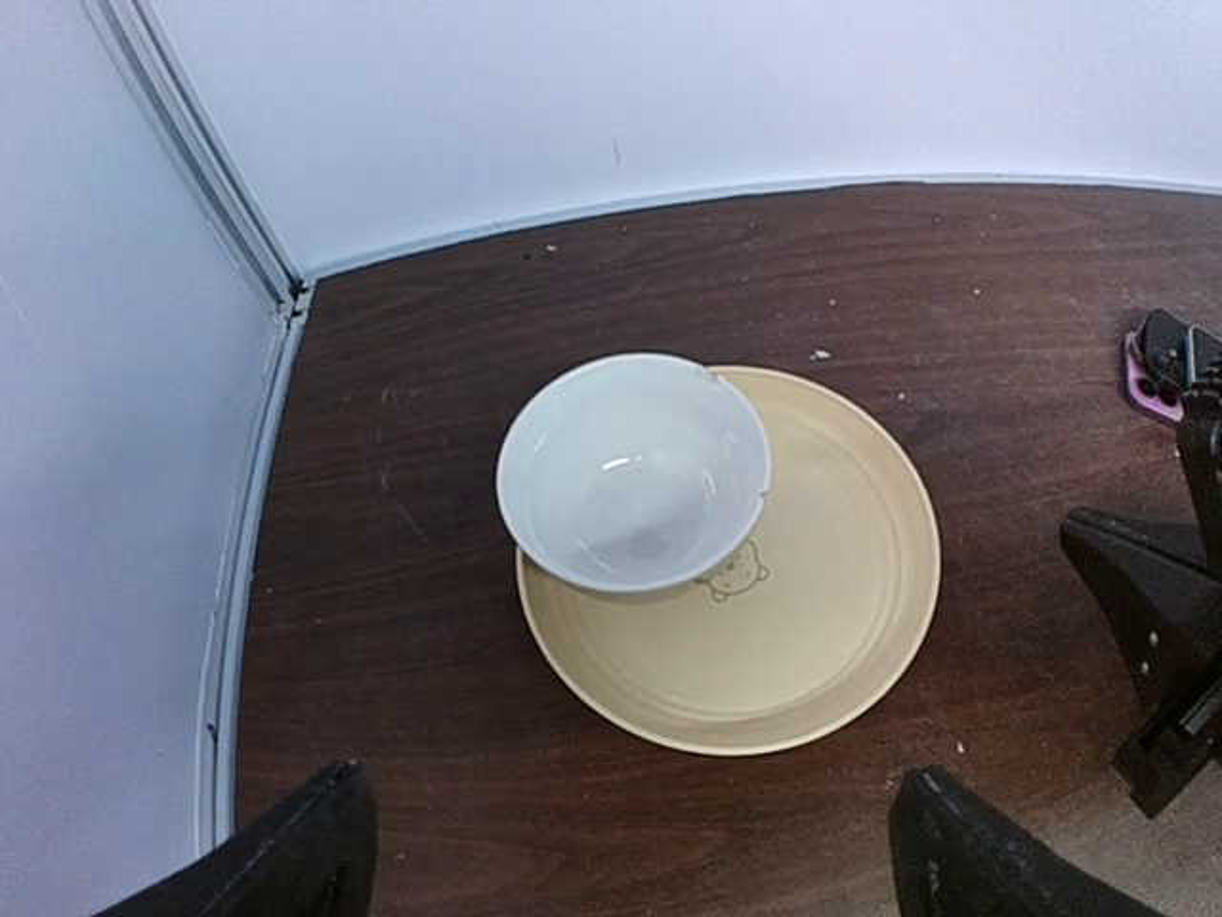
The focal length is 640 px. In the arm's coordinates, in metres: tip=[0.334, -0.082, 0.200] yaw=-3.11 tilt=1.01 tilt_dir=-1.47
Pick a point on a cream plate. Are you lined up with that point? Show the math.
Cream plate: pixel (749, 660)
Going straight down, the gripper lands at: (677, 835)
Offset right in the image ~ 0.035 m
Offset up in the image ~ 0.079 m
Image right, in the arm's axes = (cos(yaw), sin(yaw)) = (cos(-3.11), sin(-3.11)) = (-1.000, -0.032)
Image up, in the arm's axes = (-sin(yaw), cos(yaw)) = (0.032, -1.000)
Move = offset right * image right + offset up * image up = 0.035 * (-1.000, -0.032) + 0.079 * (0.032, -1.000) = (-0.032, -0.080) m
New position = tip + move = (0.334, -0.082) + (-0.032, -0.080) = (0.302, -0.162) m
Length of the move = sqrt((-0.032)**2 + (-0.080)**2) = 0.086 m
Lined up (within 0.02 m)? 0.086 >= 0.02, so no
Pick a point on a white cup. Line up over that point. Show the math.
White cup: pixel (634, 469)
Going straight down, the gripper lands at: (677, 835)
Offset right in the image ~ -0.017 m
Offset up in the image ~ 0.169 m
Image right, in the arm's axes = (cos(yaw), sin(yaw)) = (cos(-3.11), sin(-3.11)) = (-1.000, -0.032)
Image up, in the arm's axes = (-sin(yaw), cos(yaw)) = (0.032, -1.000)
Move = offset right * image right + offset up * image up = -0.017 * (-1.000, -0.032) + 0.169 * (0.032, -1.000) = (0.022, -0.168) m
New position = tip + move = (0.334, -0.082) + (0.022, -0.168) = (0.356, -0.250) m
Length of the move = sqrt(0.022**2 + (-0.168)**2) = 0.169 m
Lined up before moving (within 0.02 m)? 0.169 >= 0.02, so no
